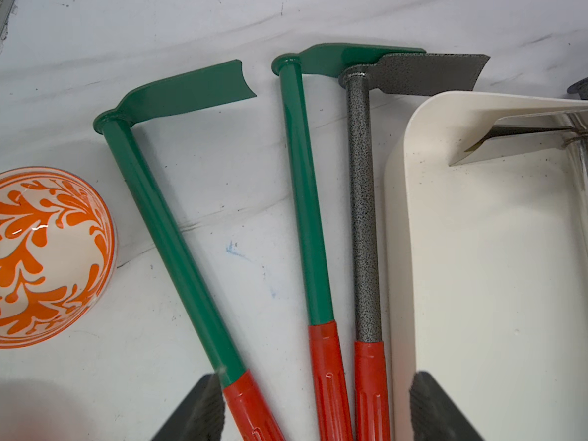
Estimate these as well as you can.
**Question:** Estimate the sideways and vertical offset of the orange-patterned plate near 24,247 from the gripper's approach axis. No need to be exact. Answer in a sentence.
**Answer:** Move the gripper 215 mm to the left and 60 mm down.

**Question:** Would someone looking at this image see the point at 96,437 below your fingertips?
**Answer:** Yes.

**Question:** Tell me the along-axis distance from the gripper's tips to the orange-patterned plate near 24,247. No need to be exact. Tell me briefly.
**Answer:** Close to 152 mm.

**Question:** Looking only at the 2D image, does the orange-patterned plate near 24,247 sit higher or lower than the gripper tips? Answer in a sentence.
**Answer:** In the 2D image, the orange-patterned plate near 24,247 appears higher than the gripper tips.

